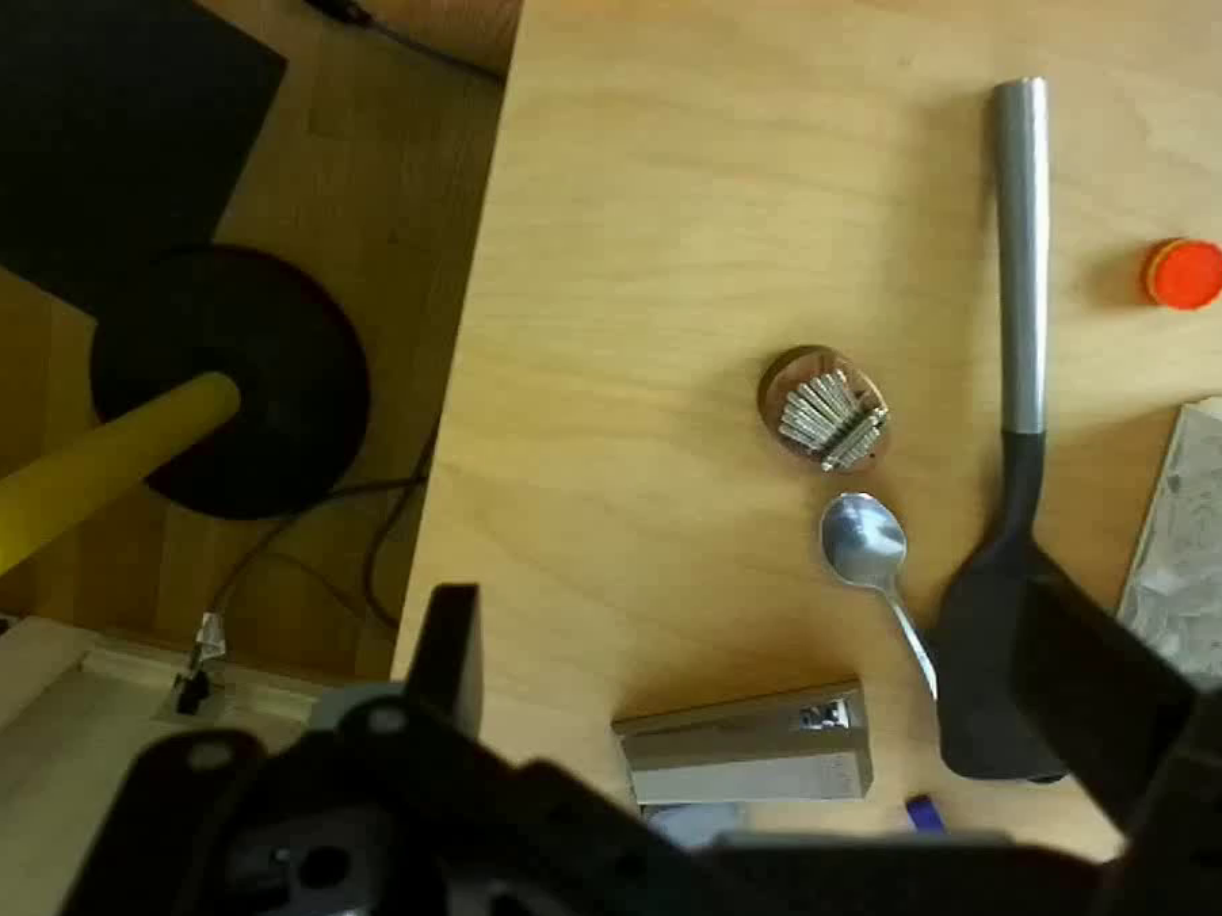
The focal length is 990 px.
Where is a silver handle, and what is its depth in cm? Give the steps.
Location: (1022, 96)
Opposite edges: (1020, 79), (1029, 432)
Size in pixels = √((1029 - 1020)² + (432 - 79)²) = 353 px
Real size ≈ 16.2 cm
Distance from the camera = focal length × real size / size in pixels = 990 × 16.2 / 353 = 45.4 cm
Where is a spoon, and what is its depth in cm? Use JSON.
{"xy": [865, 544], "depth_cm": 50.5}
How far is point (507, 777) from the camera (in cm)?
9.7
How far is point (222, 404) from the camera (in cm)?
121.9
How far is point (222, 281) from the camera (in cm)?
120.8
